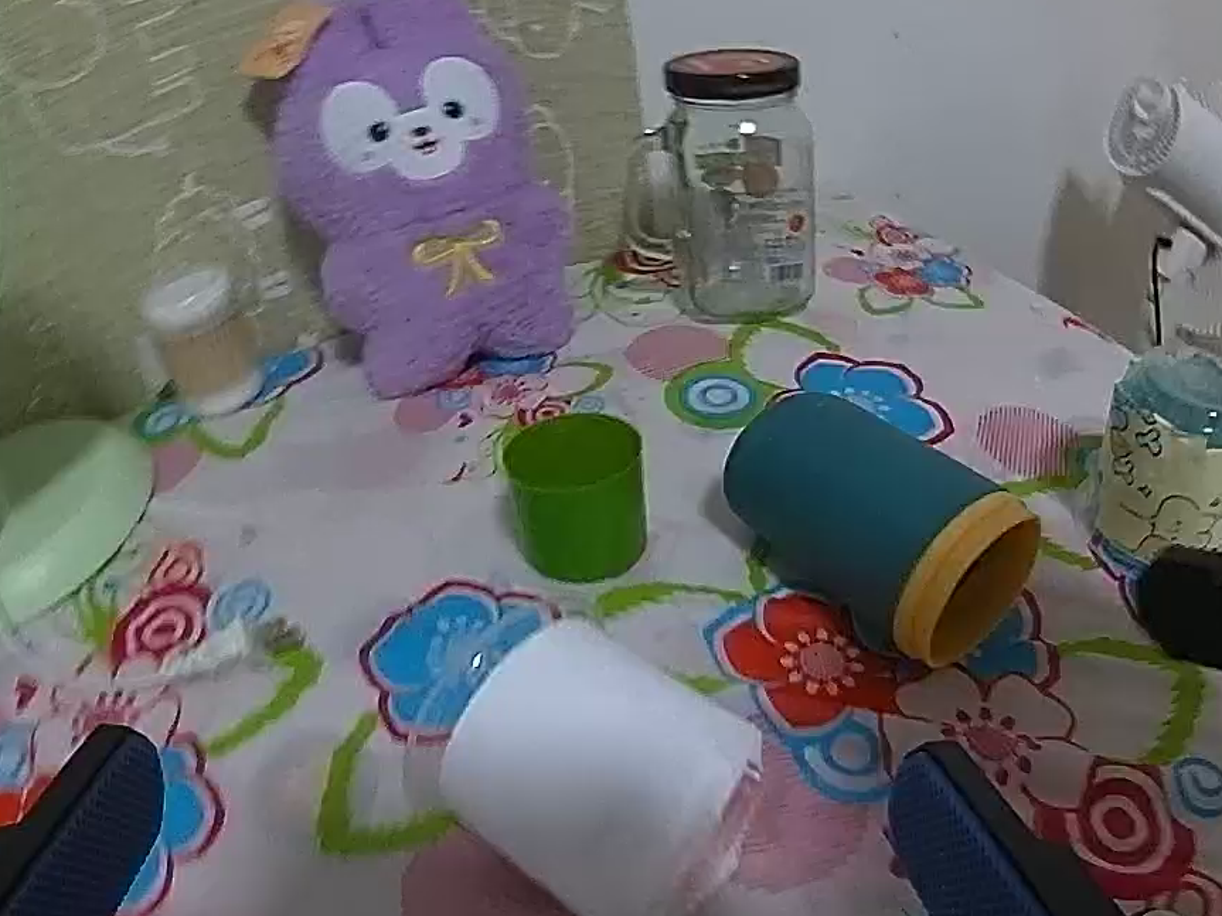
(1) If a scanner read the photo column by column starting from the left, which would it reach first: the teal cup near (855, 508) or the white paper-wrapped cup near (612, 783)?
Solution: the white paper-wrapped cup
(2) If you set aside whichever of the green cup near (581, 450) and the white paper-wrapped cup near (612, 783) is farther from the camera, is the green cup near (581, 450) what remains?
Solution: no
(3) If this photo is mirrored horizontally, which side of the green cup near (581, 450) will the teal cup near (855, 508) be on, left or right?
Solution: left
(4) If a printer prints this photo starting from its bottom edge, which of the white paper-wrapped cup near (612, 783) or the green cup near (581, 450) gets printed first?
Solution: the white paper-wrapped cup
